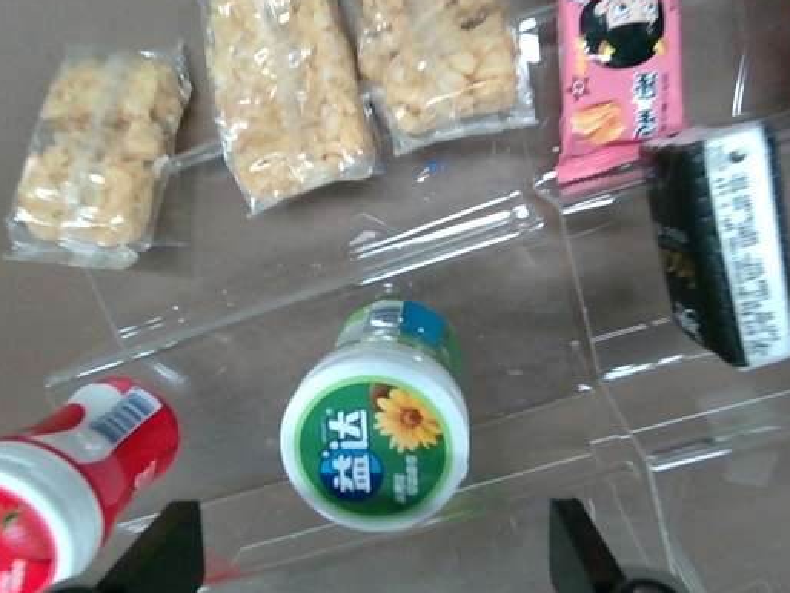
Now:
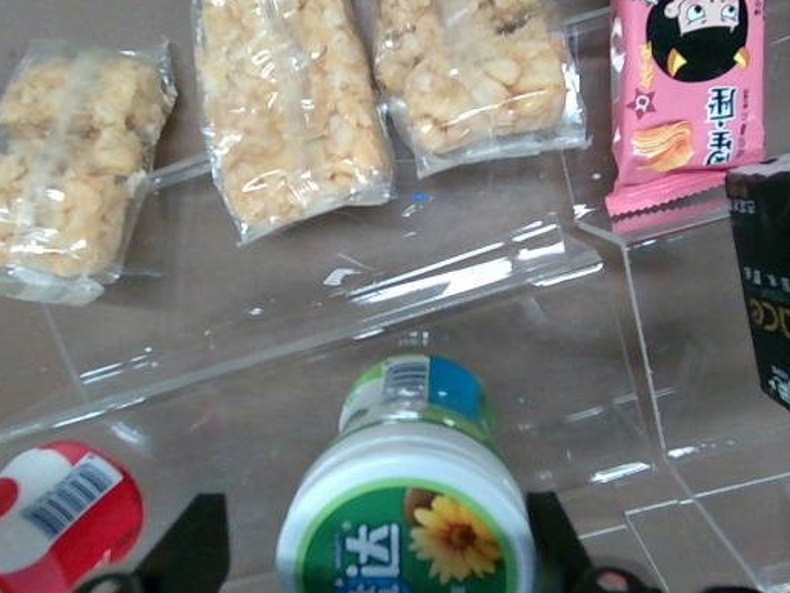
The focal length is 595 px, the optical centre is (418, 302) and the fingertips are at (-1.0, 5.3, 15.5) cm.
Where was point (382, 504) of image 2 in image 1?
[353, 395]
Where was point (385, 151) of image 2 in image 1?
[367, 133]
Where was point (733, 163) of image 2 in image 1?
[654, 136]
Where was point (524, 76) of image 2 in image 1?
[481, 66]
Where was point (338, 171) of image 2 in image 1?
[329, 151]
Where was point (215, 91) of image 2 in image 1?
[225, 85]
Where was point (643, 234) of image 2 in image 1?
[582, 197]
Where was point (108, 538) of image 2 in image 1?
[153, 450]
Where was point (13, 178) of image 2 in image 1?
[60, 165]
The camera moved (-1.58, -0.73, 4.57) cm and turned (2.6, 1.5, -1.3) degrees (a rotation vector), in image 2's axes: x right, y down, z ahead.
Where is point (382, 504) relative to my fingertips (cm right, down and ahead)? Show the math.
In image 1: (353, 395)
Lens distortion: small
With the camera's turn undone = (353, 395) rotated by (-2.6, -1.5, 1.3) degrees = (334, 422)
Shift in y = 422 - 504 = -82 px
Pixels from centre = 422 - 302 = 120 px
Depth = (focal length × move down - pixels from centre × move ahead) / shift = (595 × (-0.73) - 120 × 4.57) / (-82) = (-434.35 - 548.4) / (-82) = -982.75 / (-82) = 12.0 cm
Right of the camera = (x - centre x) × depth / focal length = (382 - 418) × 12.0 / 595 = -0.7 cm
Down from the camera = (y - centre y) × depth / focal length = (504 - 302) × 12.0 / 595 = 4.1 cm
From the fingertips = (right, down, depth) - fingertips = (-0.7, 4.1, 12.0) - (-1.0, 5.3, 15.5) = (0.3, -1.2, -3.5) cm
Between the fingers? maybe
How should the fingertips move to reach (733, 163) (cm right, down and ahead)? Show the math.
In image 1: (654, 136)
Lens distortion: small
With the camera's turn undone = (654, 136) rotated by (-2.6, -1.5, 1.3) degrees = (637, 171)
Shift in x = 637 - 733 = -96 px
Pixels from centre = 637 - 418 = 219 px
Depth = (focal length × move right - pixels from centre × move ahead) / shift = (595 × (-1.58) - 219 × 4.57) / (-96) = (-940.1 - 1000.83) / (-96) = -1940.93 / (-96) = 20.2 cm
Right of the camera = (x - centre x) × depth / focal length = (733 - 418) × 20.2 / 595 = 10.7 cm
Down from the camera = (y - centre y) × depth / focal length = (163 - 302) × 20.2 / 595 = -4.7 cm
From the fingertips = (right, down, depth) - fingertips = (10.7, -4.7, 20.2) - (-1.0, 5.3, 15.5) = (11.7, -10.0, 4.7) cm
Between the fingers? no
